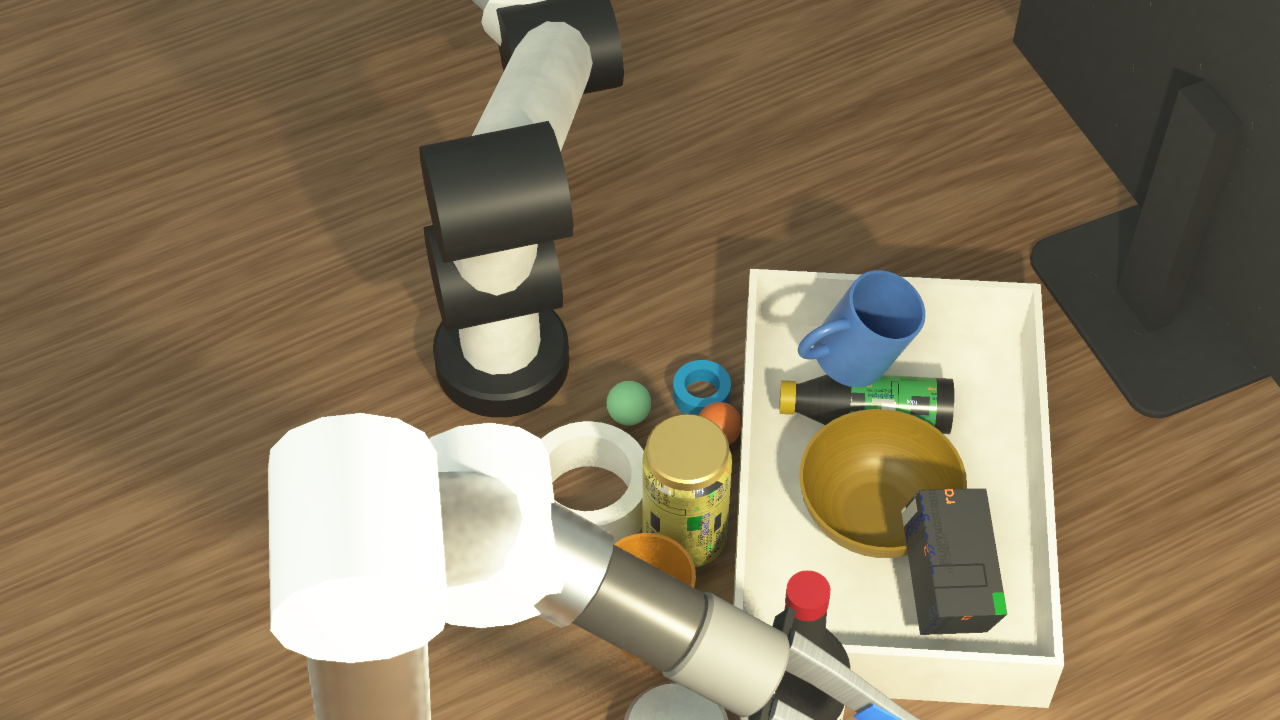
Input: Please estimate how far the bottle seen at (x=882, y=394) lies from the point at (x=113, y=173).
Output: About 0.79 metres apart.
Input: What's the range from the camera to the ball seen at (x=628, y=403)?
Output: 1.77 metres.
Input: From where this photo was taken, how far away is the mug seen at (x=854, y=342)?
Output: Maybe 1.70 metres.
